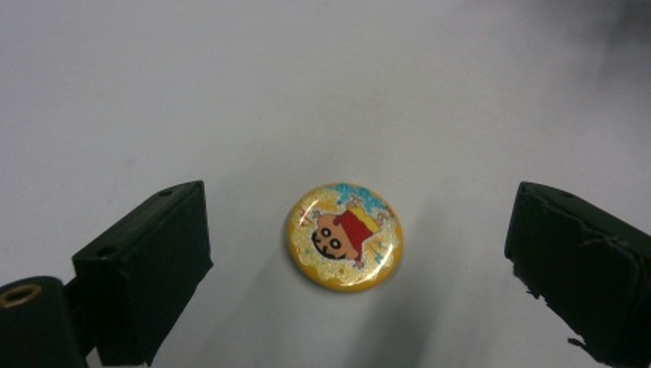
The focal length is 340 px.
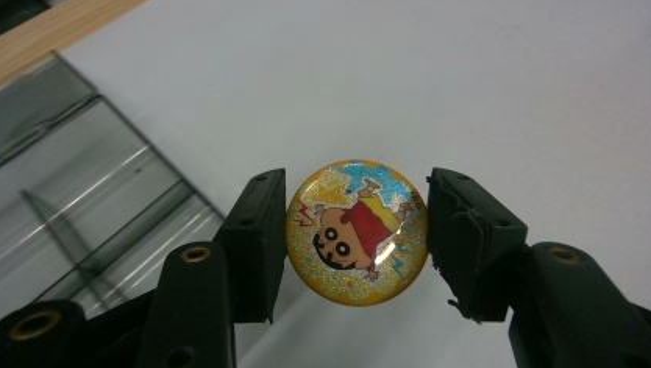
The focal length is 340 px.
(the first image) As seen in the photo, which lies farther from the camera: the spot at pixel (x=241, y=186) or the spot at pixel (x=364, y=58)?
spot at pixel (x=364, y=58)

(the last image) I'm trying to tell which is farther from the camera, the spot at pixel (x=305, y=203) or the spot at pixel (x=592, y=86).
spot at pixel (x=592, y=86)

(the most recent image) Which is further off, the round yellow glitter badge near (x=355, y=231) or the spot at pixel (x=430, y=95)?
spot at pixel (x=430, y=95)

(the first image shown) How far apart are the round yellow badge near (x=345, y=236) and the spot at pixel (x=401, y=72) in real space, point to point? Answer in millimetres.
106

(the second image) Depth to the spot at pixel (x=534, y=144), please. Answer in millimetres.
199

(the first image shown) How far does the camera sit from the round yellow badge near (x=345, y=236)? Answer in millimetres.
128

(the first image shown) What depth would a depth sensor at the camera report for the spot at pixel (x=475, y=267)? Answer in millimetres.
132

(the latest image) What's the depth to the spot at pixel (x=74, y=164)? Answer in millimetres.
209

